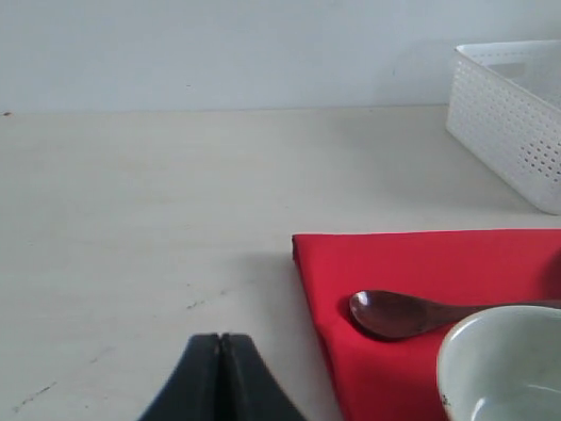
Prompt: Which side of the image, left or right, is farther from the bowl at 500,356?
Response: left

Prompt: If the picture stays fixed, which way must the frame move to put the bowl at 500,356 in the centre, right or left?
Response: right

